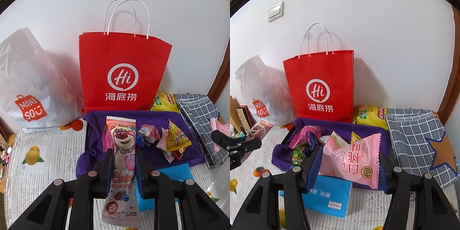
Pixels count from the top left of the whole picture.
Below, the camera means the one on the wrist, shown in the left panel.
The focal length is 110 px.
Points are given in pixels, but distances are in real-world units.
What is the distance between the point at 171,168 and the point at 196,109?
1.151 feet

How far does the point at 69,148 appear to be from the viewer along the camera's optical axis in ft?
0.99

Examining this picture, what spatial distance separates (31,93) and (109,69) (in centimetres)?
20.8

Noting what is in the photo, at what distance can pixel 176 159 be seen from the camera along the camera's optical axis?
0.28 meters

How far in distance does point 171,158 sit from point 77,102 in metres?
0.34

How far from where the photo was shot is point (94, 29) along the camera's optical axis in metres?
0.28

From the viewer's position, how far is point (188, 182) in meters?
0.05

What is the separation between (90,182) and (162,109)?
40.0cm

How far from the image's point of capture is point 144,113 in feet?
1.26

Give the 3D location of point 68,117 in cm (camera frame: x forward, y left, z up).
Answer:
(34.6, 15.1, -0.7)

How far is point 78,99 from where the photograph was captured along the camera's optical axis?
0.38 metres

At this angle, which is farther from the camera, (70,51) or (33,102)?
(70,51)

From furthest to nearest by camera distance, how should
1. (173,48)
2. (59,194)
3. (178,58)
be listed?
(178,58)
(173,48)
(59,194)

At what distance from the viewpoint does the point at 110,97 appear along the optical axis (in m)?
0.34

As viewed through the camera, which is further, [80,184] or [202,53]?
[202,53]

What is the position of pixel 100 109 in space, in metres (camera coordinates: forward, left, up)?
(0.370, 0.046, 0.018)

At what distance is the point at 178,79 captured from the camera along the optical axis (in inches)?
17.58

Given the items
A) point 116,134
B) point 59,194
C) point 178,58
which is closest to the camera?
point 59,194

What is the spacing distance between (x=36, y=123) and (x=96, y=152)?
215 mm

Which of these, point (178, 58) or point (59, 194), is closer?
point (59, 194)

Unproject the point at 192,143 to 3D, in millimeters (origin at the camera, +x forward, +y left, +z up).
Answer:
(293, -245, -86)

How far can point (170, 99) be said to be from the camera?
1.447ft

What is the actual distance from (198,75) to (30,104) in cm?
69.9
